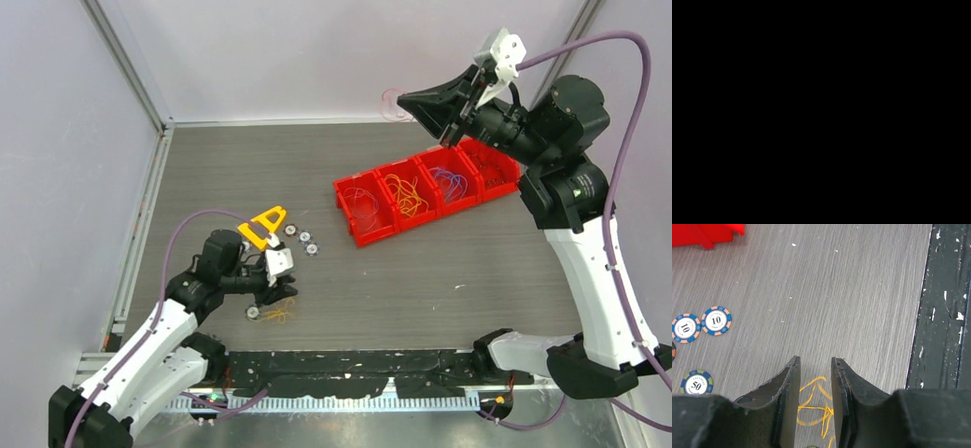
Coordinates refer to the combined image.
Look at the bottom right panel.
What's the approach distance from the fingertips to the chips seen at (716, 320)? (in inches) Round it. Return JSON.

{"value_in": 4}

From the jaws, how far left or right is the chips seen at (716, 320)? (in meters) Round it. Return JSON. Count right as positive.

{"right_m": -0.14}

